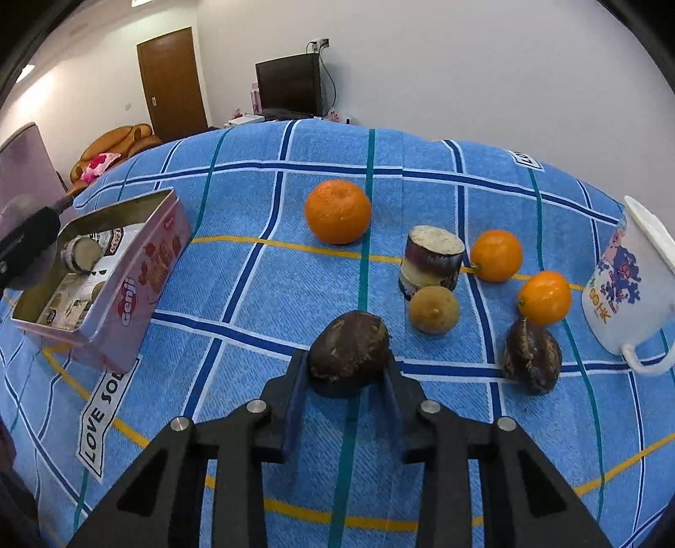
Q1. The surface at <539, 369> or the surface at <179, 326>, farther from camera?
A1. the surface at <179, 326>

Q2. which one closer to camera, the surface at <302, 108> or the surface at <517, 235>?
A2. the surface at <517, 235>

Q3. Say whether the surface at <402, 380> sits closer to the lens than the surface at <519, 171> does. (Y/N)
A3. Y

